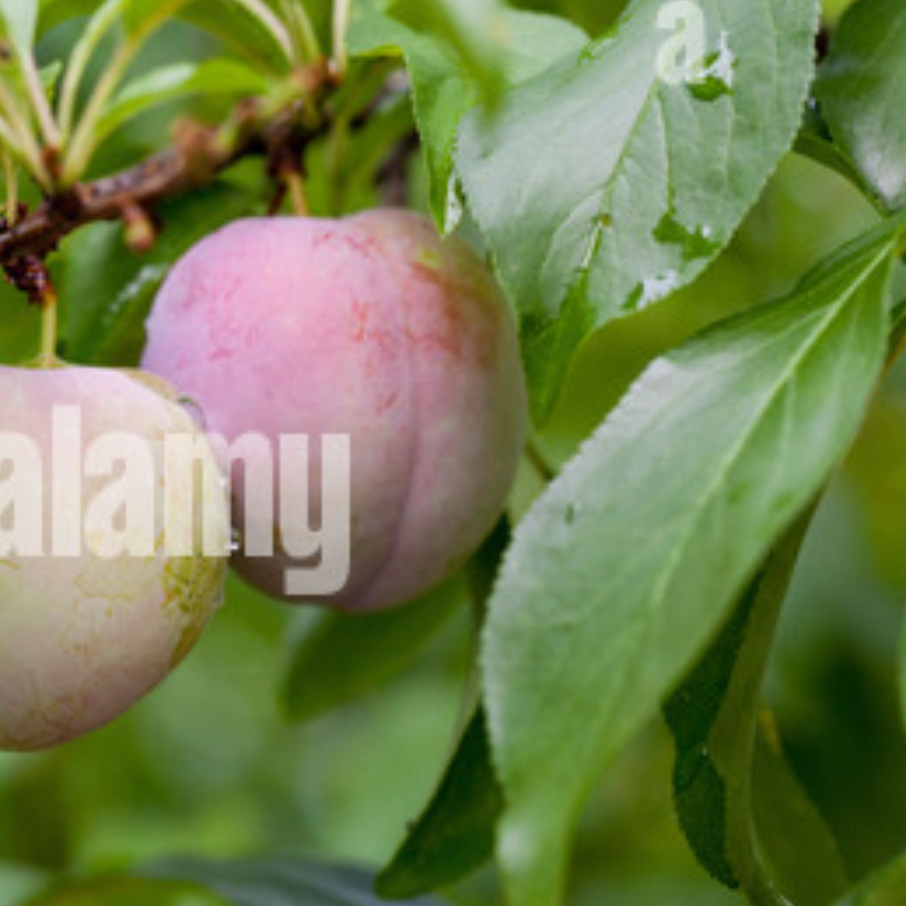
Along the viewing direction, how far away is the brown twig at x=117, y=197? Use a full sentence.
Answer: The distance from the camera to the brown twig at x=117, y=197 is 286 millimeters.
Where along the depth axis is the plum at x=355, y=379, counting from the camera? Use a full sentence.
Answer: The z-distance from the camera to the plum at x=355, y=379 is 312 millimeters.
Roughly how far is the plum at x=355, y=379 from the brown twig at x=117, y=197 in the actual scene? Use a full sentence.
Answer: As the crow flies, the plum at x=355, y=379 to the brown twig at x=117, y=197 is 42 millimeters.
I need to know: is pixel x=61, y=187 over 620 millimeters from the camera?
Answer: No
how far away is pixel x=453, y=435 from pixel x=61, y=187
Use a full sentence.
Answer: As the crow flies, pixel x=61, y=187 to pixel x=453, y=435 is 62 millimeters.
